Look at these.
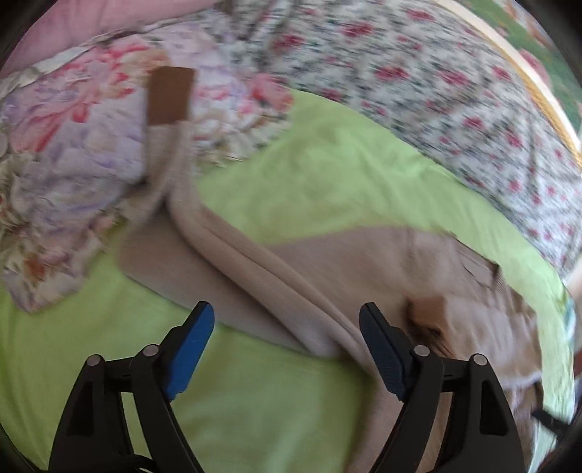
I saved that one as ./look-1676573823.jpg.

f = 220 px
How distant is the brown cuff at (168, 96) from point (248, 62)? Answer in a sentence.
A straight line from point (248, 62) to the brown cuff at (168, 96) would be 20.5 cm long.
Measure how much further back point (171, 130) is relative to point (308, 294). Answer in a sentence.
Point (171, 130) is more remote from the camera than point (308, 294) by 2.7 cm.
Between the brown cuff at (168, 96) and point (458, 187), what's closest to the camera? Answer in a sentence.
Comparing how far the brown cuff at (168, 96) and point (458, 187) are from the camera, the nearer is the brown cuff at (168, 96).
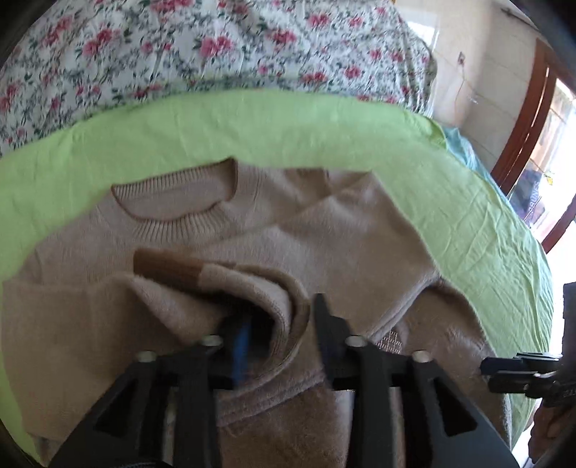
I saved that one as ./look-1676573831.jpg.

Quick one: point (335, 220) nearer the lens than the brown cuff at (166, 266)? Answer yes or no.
no
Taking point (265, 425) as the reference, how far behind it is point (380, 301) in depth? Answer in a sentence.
Measured from the camera, point (380, 301) sits behind point (265, 425) by 5.9 cm.
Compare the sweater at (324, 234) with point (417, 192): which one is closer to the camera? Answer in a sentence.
In this photo, of the sweater at (324, 234) and point (417, 192), the one closer to the camera is the sweater at (324, 234).
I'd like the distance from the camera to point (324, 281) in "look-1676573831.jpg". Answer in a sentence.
Point (324, 281) in "look-1676573831.jpg" is at a depth of 19.2 cm.
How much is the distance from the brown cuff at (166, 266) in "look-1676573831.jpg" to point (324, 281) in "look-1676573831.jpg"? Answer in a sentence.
Measured point to point, the brown cuff at (166, 266) in "look-1676573831.jpg" and point (324, 281) in "look-1676573831.jpg" are 13.4 cm apart.
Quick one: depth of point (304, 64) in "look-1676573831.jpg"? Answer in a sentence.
Point (304, 64) in "look-1676573831.jpg" lies at roughly 28.1 cm from the camera.
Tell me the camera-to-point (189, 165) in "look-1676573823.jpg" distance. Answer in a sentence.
The depth of point (189, 165) in "look-1676573823.jpg" is 19.5 cm.
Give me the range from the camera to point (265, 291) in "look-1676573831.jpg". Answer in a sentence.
The camera is separated from point (265, 291) in "look-1676573831.jpg" by 9.5 cm.
